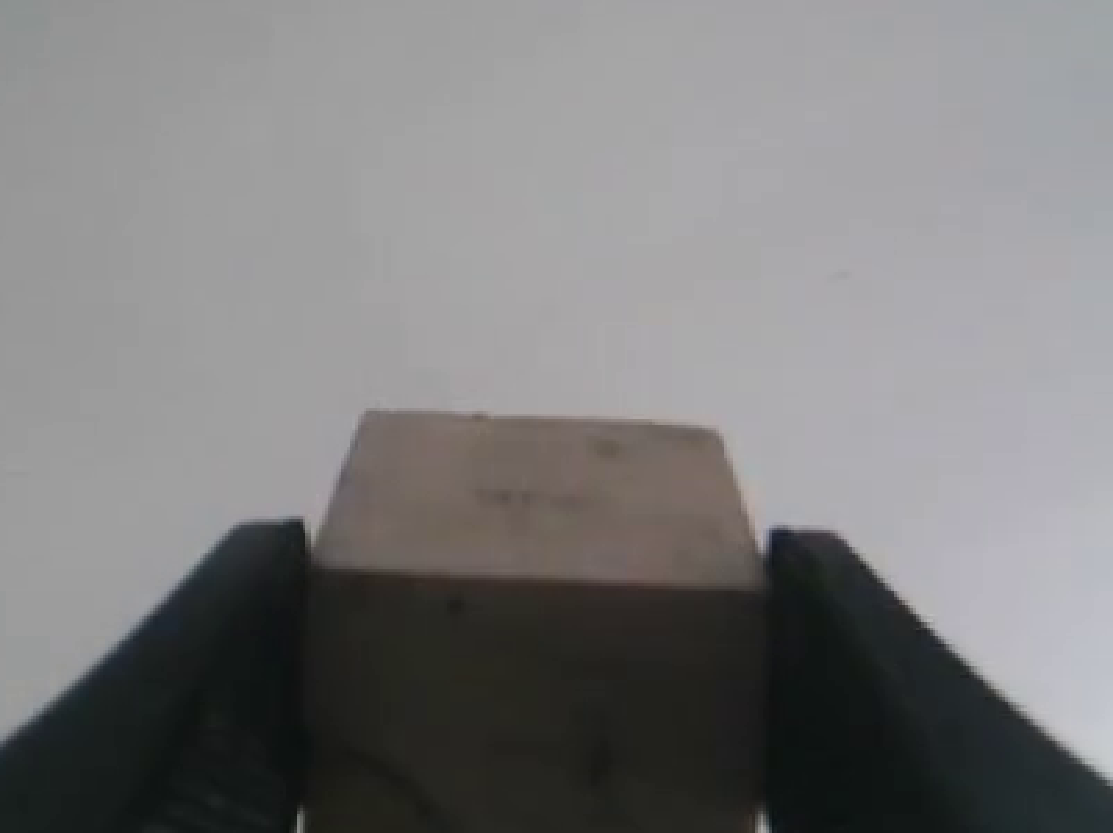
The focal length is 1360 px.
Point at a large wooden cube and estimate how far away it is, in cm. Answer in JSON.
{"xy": [534, 656], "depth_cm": 9.8}
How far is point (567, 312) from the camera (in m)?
0.506
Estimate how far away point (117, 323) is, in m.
0.503
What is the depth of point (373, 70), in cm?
44.8
